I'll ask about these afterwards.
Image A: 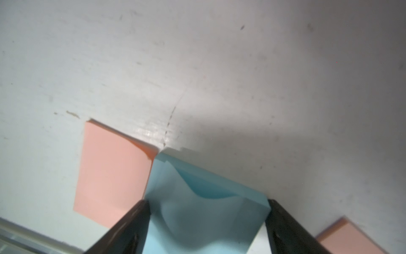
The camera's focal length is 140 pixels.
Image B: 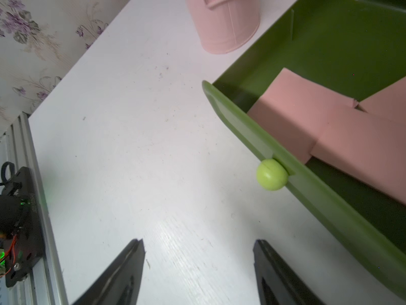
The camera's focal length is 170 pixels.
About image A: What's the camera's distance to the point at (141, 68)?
Looks like 0.081 m.
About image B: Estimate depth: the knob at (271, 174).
0.131 m, roughly.
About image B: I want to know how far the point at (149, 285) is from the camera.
Depth: 0.180 m.
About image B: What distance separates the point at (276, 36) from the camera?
Approximately 0.182 m.
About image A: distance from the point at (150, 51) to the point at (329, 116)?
That's roughly 0.105 m.
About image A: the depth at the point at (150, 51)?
Estimated at 0.078 m.
